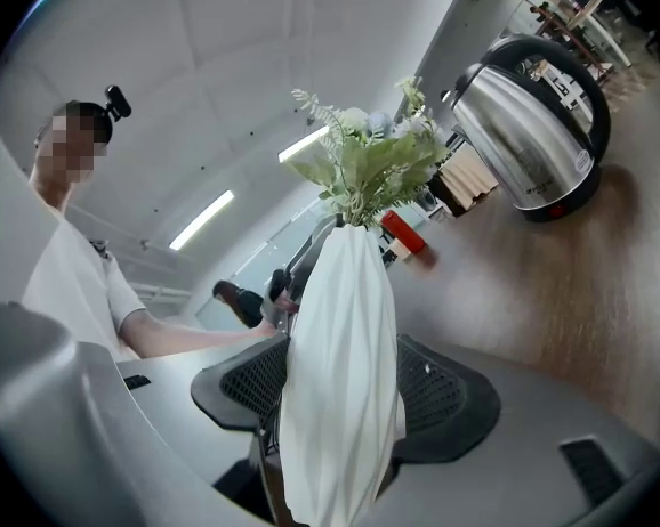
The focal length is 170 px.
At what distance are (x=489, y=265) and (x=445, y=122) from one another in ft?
24.469

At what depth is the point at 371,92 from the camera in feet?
7.433

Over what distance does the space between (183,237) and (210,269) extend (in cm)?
132.3

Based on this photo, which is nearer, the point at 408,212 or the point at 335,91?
the point at 335,91

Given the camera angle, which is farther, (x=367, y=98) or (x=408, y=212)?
(x=408, y=212)

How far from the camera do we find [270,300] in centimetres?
18.0

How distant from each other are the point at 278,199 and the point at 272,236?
902 mm

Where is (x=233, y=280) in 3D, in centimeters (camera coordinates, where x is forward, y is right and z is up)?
(308.6, -184.6, -33.2)

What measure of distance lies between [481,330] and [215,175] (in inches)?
135.61

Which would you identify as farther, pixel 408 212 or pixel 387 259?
pixel 408 212

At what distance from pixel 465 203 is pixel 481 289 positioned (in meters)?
2.545

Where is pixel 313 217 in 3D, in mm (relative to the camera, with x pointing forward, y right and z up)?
(3407, -340, 937)

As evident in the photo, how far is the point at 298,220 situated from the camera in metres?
3.369

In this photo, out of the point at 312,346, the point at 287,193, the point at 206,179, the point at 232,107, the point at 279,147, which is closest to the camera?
the point at 312,346

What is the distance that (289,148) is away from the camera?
2.281 metres

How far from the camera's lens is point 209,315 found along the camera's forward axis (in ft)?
9.504

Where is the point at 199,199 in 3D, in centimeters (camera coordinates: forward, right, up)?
(247.3, -227.2, 107.5)

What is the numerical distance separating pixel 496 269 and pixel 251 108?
333.0 cm

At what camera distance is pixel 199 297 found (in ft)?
9.742

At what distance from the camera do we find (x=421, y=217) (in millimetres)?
3813

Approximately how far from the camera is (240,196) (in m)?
3.009

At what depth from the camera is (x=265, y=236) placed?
3.292 m

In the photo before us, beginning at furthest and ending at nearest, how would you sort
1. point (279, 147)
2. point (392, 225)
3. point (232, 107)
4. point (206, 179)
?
point (279, 147), point (206, 179), point (232, 107), point (392, 225)
